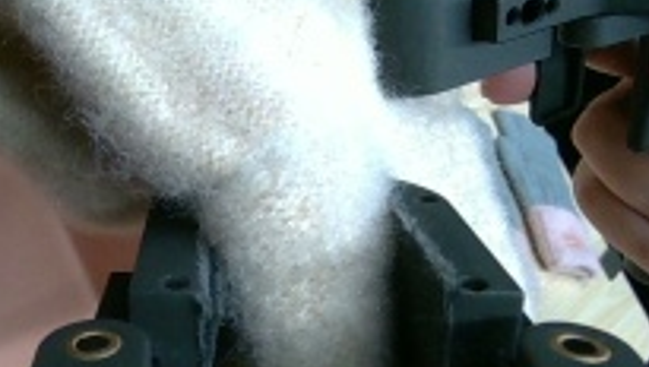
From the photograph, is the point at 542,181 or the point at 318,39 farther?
the point at 542,181

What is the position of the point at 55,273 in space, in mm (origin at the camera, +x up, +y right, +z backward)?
(-35, -103, -252)

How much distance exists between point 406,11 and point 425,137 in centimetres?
2.2

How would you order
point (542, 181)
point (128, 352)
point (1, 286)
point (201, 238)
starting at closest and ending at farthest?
point (128, 352)
point (201, 238)
point (1, 286)
point (542, 181)

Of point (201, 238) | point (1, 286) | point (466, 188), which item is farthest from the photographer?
point (1, 286)

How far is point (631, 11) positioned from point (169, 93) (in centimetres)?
9.4

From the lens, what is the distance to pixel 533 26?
13.0cm

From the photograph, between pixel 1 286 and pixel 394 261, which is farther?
pixel 1 286

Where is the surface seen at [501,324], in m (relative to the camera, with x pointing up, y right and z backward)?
(-0.014, 0.018, -0.073)

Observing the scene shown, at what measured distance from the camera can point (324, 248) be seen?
85mm

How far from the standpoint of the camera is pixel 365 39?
0.407 feet

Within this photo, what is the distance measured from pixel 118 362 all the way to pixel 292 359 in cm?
2.6

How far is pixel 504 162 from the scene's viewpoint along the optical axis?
58.0 cm

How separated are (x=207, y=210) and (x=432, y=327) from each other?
0.03m

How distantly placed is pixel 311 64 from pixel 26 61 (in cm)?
4.3

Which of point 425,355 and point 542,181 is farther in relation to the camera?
point 542,181

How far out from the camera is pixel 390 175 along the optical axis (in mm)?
102

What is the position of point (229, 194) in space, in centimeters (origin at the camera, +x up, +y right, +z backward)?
(-0.1, -1.2, -8.4)

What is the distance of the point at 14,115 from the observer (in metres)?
0.08

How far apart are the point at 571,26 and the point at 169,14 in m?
0.09

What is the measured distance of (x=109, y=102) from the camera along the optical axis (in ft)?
0.26

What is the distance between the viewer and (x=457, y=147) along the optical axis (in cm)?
12.6

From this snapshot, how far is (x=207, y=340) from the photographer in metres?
0.07
